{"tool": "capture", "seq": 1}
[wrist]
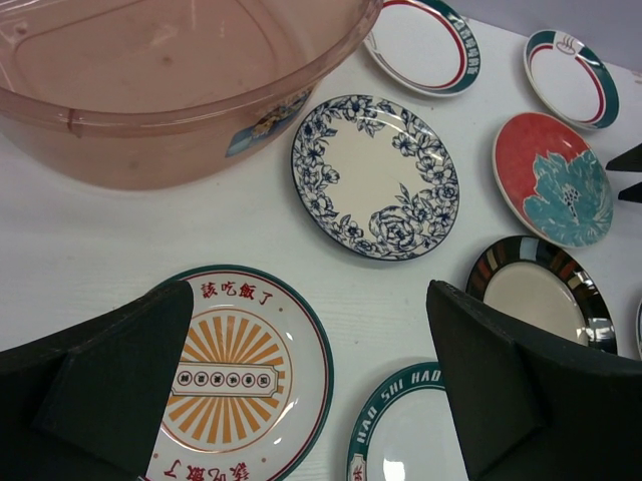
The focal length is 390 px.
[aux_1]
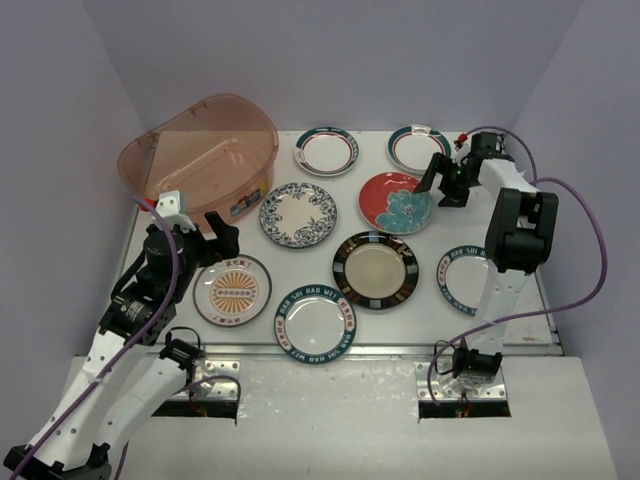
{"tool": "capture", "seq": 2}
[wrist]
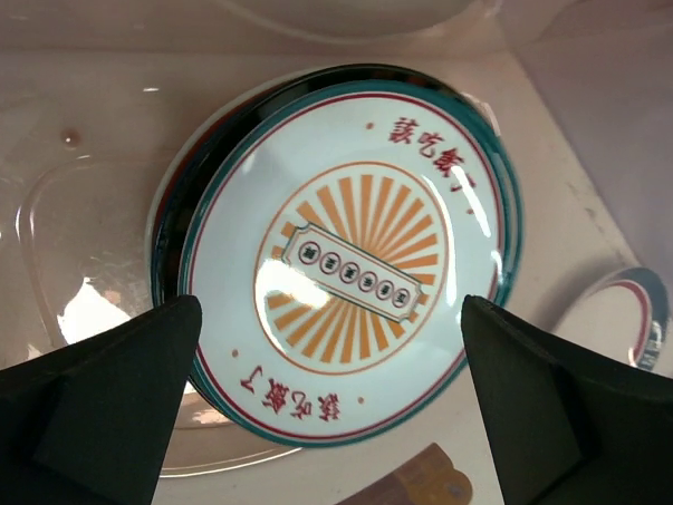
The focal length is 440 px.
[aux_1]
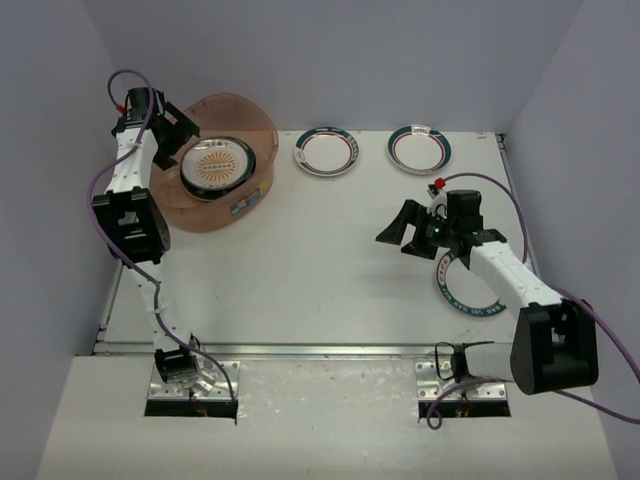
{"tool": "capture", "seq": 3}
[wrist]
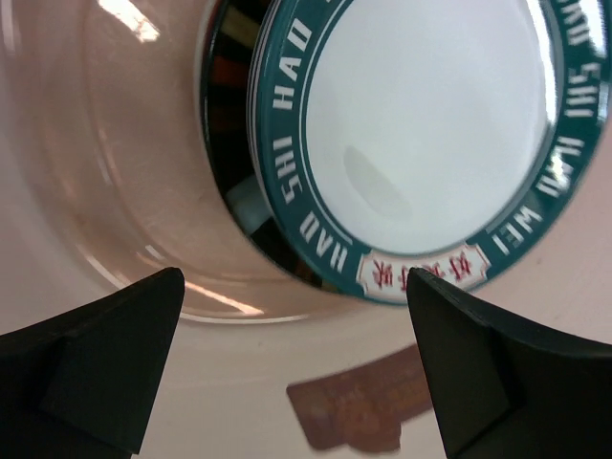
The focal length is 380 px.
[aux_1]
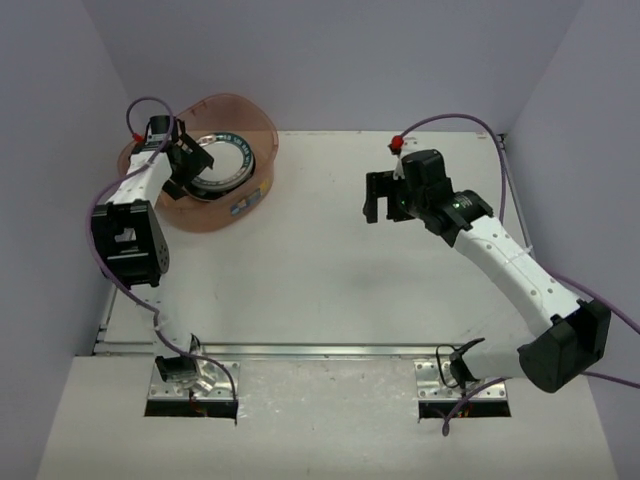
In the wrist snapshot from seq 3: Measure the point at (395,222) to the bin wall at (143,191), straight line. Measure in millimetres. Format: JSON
{"answer_mm": 150}
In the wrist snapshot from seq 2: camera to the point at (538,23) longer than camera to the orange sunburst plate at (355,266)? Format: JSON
{"answer": true}
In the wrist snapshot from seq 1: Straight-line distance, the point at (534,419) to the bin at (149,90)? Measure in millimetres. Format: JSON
{"answer_mm": 463}
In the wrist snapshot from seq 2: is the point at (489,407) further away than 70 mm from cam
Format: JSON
{"answer": true}
